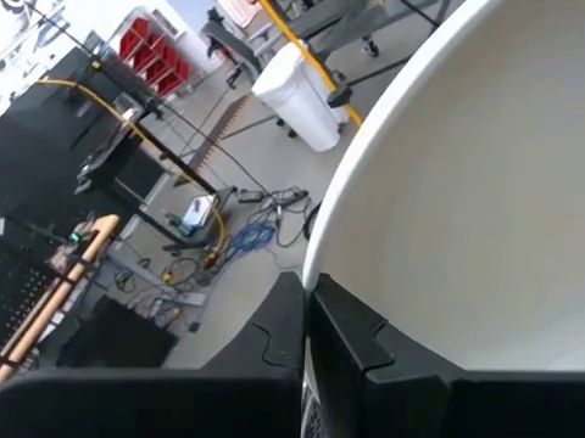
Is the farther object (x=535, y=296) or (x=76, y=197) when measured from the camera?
(x=76, y=197)

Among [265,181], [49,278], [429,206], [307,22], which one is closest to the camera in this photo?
[429,206]

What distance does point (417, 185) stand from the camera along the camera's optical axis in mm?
117

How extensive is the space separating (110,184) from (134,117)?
49.1 cm

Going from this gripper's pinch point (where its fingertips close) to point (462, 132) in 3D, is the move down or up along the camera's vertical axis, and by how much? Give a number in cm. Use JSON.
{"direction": "up", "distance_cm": 4.4}

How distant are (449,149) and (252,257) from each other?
7.907 ft

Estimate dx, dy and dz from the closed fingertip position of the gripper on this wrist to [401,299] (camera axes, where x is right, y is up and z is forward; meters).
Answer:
(0.031, -0.007, 0.023)

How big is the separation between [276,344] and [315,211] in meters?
2.284

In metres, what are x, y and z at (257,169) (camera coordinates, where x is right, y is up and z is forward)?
(-0.288, 0.403, 3.233)

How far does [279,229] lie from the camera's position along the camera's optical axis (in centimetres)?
247.9

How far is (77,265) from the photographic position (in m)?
2.013

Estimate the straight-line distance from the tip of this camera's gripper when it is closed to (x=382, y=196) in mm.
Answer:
33

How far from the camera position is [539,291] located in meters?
0.146

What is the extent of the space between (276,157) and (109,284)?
1.552 meters

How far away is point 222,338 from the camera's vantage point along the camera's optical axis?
2188 mm

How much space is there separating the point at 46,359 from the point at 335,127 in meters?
2.211

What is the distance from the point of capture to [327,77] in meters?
0.934

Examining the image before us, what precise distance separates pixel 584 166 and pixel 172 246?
3262mm

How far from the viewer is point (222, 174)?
355.7cm

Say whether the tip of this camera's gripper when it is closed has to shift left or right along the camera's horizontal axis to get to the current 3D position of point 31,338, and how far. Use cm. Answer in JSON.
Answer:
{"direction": "left", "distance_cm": 125.6}

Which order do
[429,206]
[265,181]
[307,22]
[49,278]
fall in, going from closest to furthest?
[429,206], [49,278], [307,22], [265,181]

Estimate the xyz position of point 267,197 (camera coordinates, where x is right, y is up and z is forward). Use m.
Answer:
(-0.180, 0.150, 2.797)

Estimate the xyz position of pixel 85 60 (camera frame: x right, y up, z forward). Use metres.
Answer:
(-1.293, 0.995, 2.406)

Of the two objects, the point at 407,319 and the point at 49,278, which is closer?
the point at 407,319

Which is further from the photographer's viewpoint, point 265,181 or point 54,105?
point 265,181

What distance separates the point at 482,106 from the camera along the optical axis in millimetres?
108

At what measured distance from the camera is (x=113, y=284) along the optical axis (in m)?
2.450
